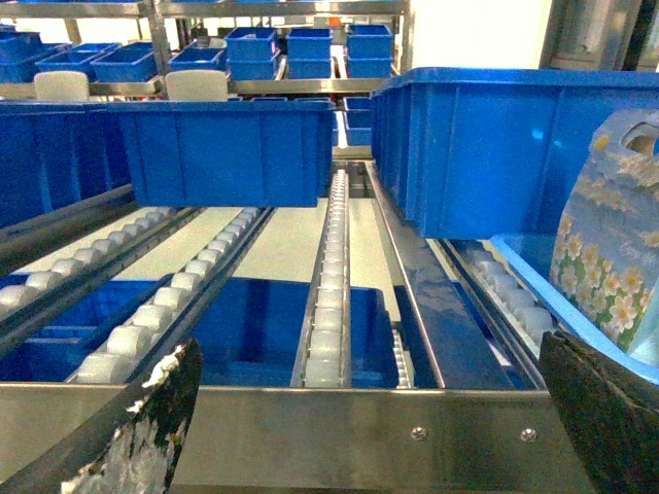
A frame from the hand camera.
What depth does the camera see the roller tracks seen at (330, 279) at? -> Approximately 0.422 m.
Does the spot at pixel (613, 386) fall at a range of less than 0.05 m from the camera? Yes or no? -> no
